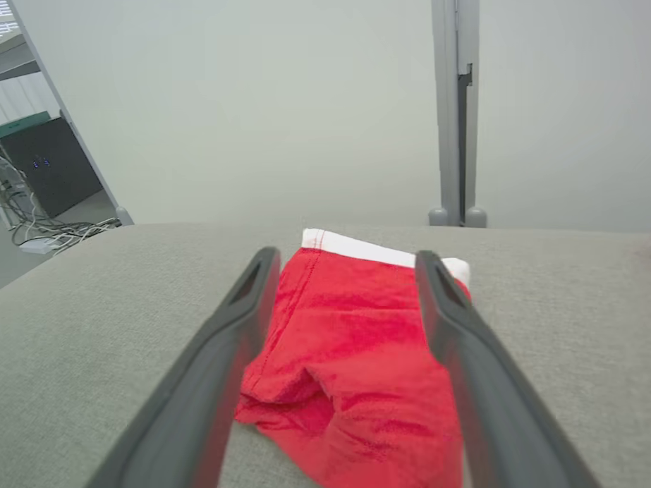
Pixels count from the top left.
pixel (81, 201) camera distance: 200.7 cm
spatial distance pixel (379, 410) to pixel (81, 201): 232.8 cm
depth order pixel (326, 440) vs pixel (572, 200) - farther: Pixel (572, 200)
more distant: pixel (82, 283) or pixel (197, 58): Pixel (197, 58)
more distant: pixel (549, 330) or pixel (379, 410): Pixel (549, 330)
distance between pixel (326, 440) and pixel (549, 330): 18.2 cm
